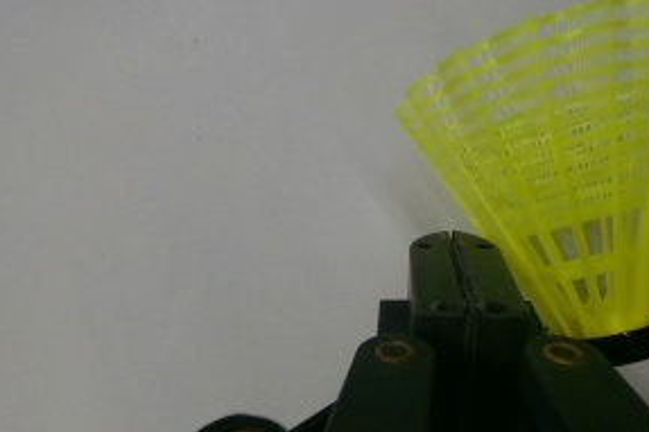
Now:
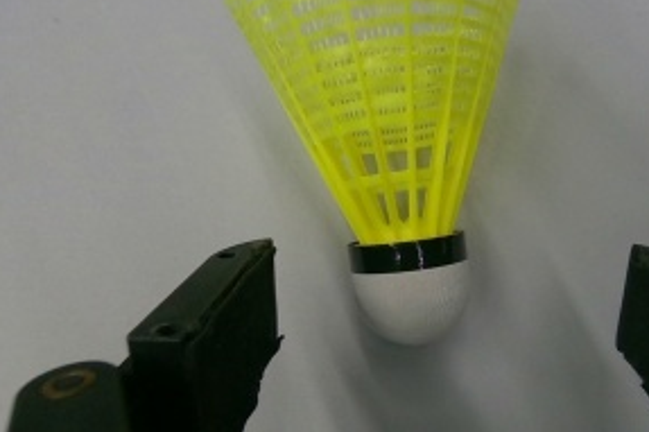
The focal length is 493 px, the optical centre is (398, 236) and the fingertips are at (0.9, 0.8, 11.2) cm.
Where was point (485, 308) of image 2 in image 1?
out of view
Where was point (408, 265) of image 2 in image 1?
[627, 358]
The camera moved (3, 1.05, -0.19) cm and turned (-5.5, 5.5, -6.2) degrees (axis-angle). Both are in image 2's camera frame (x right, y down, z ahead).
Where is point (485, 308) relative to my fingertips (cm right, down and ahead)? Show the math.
In image 1: out of view, so can't triangulate
Depth by eye ≈ 12.0 cm
Right of the camera = (x − centre x) × depth ÷ focal length = (485 − 398) × 12.0 ÷ 493 = 2.1 cm
Down from the camera = (y − centre y) × depth ÷ focal length = (308 − 236) × 12.0 ÷ 493 = 1.8 cm
From the fingertips = (right, down, depth) − fingertips = (2.1, 1.8, 12.0) − (0.9, 0.8, 11.2) = (1.2, 1.0, 0.8) cm
Is that point where the fingertips would close? maybe
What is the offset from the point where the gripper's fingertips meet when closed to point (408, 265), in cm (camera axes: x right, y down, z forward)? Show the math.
In image 1: (627, 358)
Lens distortion: small
Corrected for the turn = (627, 358) rotated by (5.5, -5.5, 6.2) degrees = (557, 325)
Shift in x = 557 − 408 = 149 px
Pixels from centre = 557 − 398 = 159 px
Depth = (focal length × move right − pixels from centre × move ahead) ÷ shift = (493 × 3 − 159 × (-0.19)) ÷ 149 = (1479 − (-30.21)) ÷ 149 = 1509.21 ÷ 149 = 10.1 cm
Right of the camera = (x − centre x) × depth ÷ focal length = (408 − 398) × 10.1 ÷ 493 = 0.2 cm
Down from the camera = (y − centre y) × depth ÷ focal length = (265 − 236) × 10.1 ÷ 493 = 0.6 cm
From the fingertips = (right, down, depth) − fingertips = (0.2, 0.6, 10.1) − (0.9, 0.8, 11.2) = (-0.7, -0.2, -1.1) cm
Is that point where the fingertips would close? yes
